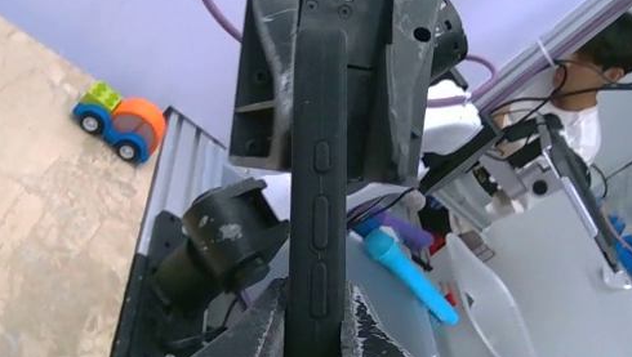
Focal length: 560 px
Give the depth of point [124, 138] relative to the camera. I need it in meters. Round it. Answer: 0.64 metres or so.
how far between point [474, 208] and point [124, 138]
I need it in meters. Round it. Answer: It comes to 1.09 metres.
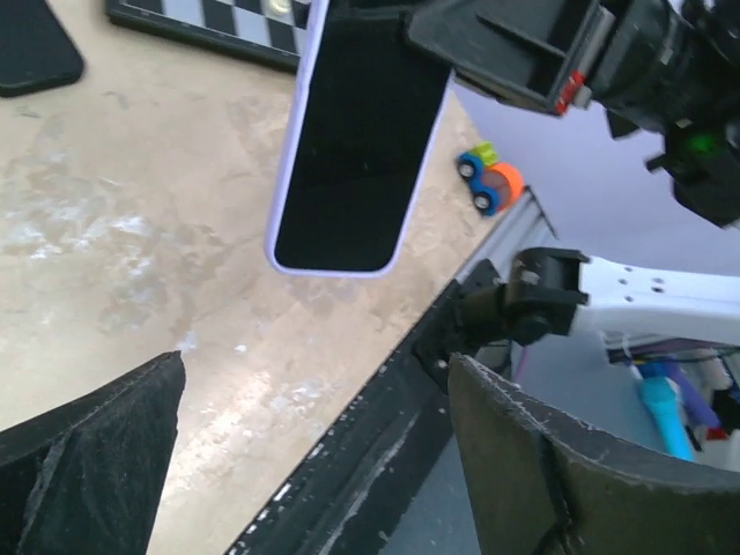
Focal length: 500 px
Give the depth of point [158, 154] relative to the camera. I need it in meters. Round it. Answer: 0.41 metres or so.
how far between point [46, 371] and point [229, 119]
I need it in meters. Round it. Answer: It comes to 0.27 metres.
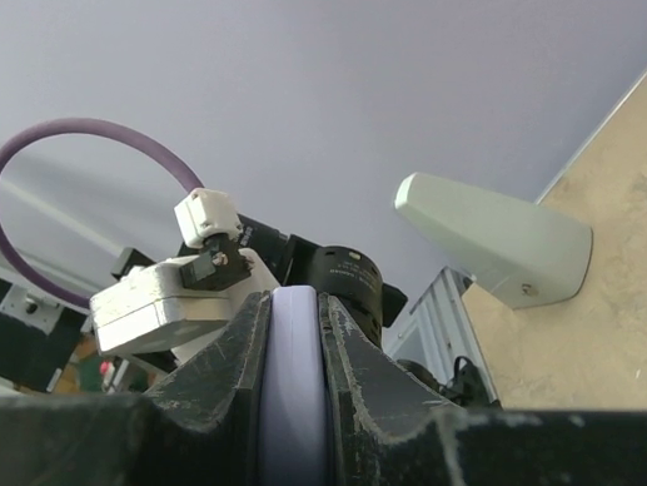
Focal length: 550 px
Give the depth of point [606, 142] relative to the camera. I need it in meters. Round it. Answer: 0.63 metres or so.
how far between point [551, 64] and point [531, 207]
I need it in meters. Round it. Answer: It comes to 0.22 metres.
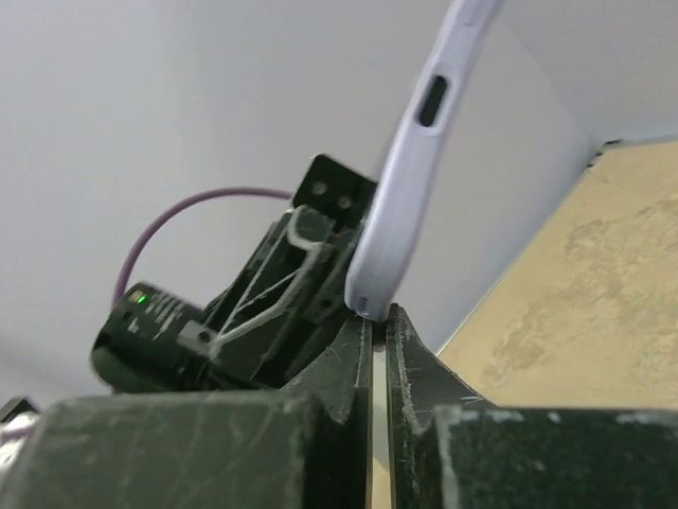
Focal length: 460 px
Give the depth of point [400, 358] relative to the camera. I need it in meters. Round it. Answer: 0.10 metres or so.
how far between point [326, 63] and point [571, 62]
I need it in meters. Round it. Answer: It comes to 0.40 metres.
